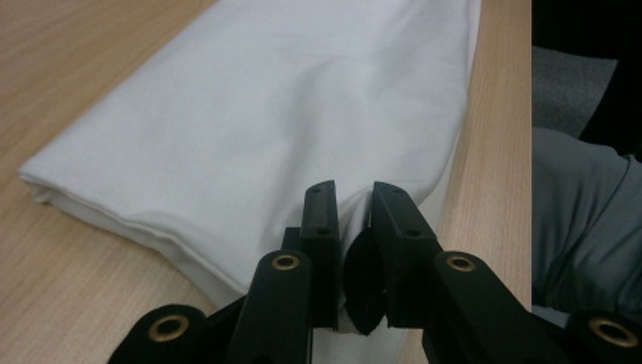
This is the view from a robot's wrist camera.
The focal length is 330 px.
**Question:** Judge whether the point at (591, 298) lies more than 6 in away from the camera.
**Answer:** yep

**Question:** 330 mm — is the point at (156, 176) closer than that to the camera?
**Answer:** yep

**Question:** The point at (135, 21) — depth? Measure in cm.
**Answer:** 24.1 cm

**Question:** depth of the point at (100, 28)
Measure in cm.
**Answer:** 23.4 cm

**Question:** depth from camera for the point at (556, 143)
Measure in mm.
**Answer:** 302 mm

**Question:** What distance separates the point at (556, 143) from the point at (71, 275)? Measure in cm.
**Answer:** 36.9 cm

